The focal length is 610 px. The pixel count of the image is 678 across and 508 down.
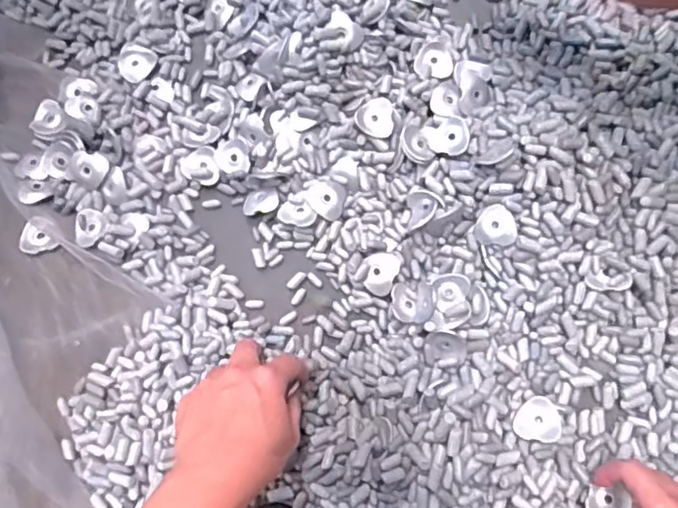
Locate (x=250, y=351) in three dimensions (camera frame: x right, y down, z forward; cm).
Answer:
(-6.5, 7.2, 45.1)

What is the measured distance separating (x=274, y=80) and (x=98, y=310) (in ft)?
0.855

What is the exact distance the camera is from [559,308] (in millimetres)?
498

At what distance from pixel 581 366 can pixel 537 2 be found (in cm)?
34.5

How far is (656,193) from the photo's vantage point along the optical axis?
1.611ft

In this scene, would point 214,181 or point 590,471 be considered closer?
point 590,471

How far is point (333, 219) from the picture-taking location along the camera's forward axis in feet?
1.779

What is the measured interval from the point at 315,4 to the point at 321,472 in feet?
1.338

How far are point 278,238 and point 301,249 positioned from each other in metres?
0.023

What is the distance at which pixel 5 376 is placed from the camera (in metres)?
0.503

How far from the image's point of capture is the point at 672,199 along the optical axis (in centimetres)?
49.2

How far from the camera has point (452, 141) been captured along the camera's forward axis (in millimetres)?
525

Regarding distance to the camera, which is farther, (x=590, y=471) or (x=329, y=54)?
(x=329, y=54)

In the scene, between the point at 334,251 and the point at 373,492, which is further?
the point at 334,251

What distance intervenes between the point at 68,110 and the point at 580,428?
0.542 metres

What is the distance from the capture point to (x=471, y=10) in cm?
59.9

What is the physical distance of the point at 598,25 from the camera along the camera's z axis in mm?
544

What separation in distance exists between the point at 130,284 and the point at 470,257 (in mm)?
297

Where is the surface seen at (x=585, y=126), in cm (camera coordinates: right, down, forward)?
(20.8, -10.8, 50.5)

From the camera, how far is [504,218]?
1.633 ft

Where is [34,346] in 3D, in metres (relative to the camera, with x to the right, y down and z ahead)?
(-0.254, 0.077, 0.518)
